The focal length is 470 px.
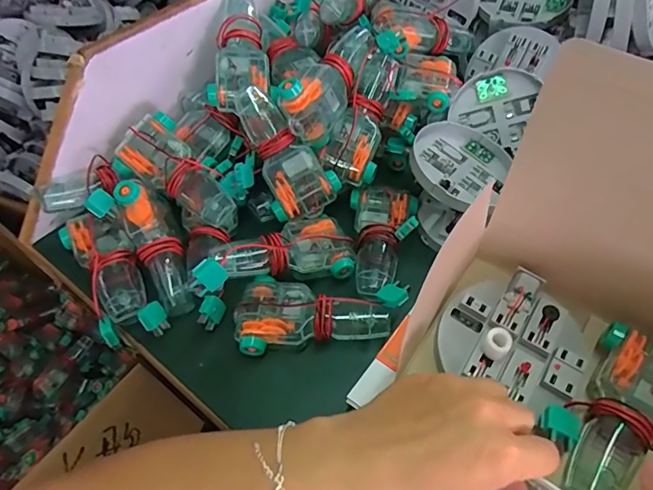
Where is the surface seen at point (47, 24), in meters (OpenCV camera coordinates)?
(-0.416, -0.330, 0.730)

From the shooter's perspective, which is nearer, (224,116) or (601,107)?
(601,107)

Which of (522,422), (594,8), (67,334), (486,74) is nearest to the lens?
(522,422)

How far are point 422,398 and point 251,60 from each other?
35.2 cm

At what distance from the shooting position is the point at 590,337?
0.344 metres

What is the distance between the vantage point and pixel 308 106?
0.407 m

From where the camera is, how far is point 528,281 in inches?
13.43

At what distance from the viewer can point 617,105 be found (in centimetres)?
26.3

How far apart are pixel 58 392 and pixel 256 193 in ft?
2.238

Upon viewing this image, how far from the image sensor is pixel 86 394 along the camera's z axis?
89.7 centimetres

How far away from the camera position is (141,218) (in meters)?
0.419

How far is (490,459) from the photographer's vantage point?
22.6 cm

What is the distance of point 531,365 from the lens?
1.043ft

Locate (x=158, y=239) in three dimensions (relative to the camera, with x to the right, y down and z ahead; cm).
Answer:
(-14.1, -0.5, 40.6)

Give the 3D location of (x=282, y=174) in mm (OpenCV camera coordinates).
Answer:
(-39, -63, 428)

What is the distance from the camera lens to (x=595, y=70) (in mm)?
257

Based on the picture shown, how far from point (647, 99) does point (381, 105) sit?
0.775ft

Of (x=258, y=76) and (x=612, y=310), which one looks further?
(x=258, y=76)

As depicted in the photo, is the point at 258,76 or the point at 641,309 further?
the point at 258,76

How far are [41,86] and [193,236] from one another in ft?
1.245

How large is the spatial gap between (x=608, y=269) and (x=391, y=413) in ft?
0.601

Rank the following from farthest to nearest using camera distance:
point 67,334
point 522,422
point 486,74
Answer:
point 67,334
point 486,74
point 522,422

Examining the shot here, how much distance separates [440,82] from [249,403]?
35.1 cm
